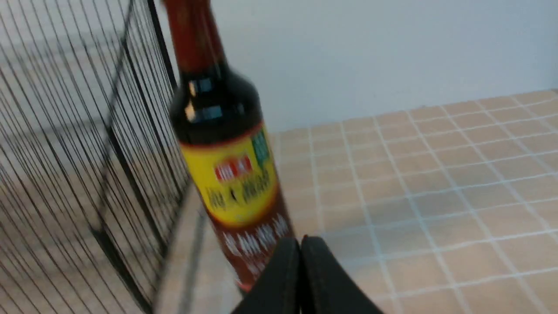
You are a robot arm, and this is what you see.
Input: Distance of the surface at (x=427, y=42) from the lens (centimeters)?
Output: 54.5 cm
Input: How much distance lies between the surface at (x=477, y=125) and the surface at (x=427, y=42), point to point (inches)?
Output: 5.2 in
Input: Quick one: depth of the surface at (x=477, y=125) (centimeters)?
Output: 52.8 cm
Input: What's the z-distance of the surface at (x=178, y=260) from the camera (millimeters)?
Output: 448 mm
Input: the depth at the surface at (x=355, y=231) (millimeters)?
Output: 417 mm
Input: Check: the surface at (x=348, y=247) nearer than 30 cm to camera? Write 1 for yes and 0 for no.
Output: 0
